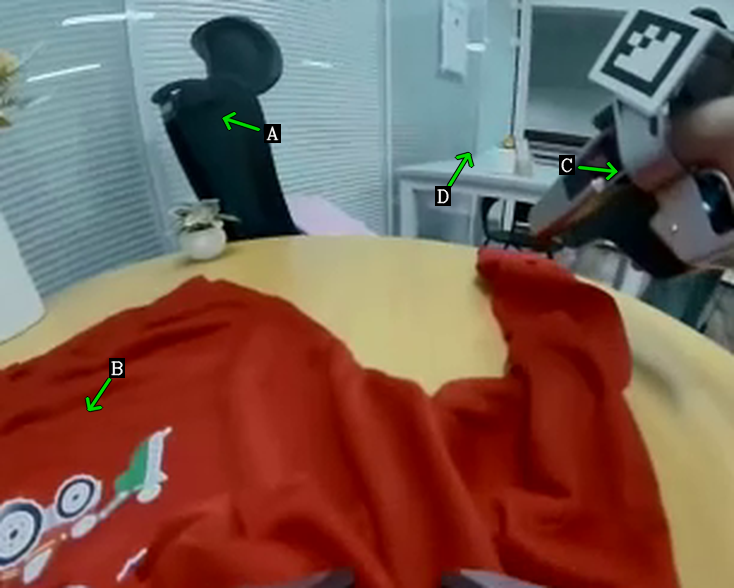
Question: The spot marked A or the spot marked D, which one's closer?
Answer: The spot marked A is closer.

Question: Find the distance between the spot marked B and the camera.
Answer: 199 mm or so.

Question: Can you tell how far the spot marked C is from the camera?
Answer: 206 mm, roughly.

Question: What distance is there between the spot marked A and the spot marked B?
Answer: Straight line: 595 mm.

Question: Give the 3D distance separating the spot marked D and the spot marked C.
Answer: It's about 2484 mm.

